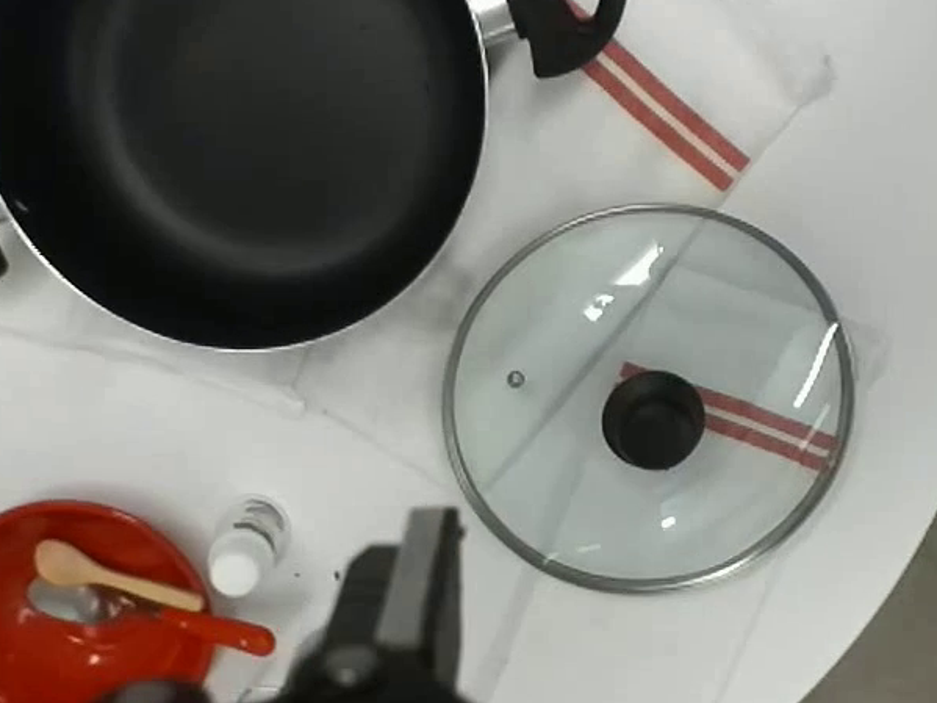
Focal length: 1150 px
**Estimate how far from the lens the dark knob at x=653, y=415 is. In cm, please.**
It's roughly 68.2 centimeters from the lens.

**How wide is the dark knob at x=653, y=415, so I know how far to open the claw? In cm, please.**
Roughly 5.9 centimeters.

